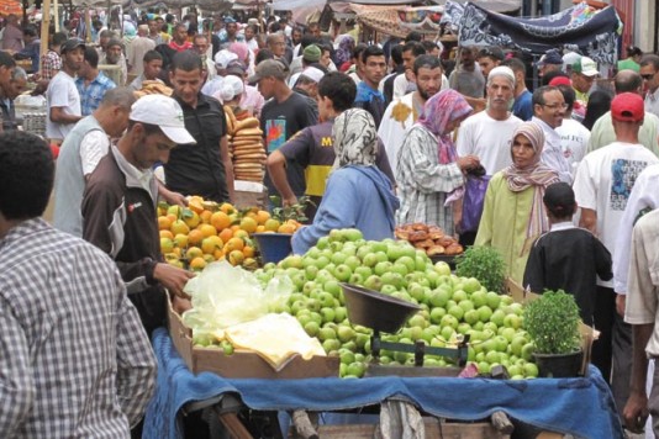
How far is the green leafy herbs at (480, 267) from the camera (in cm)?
753.5
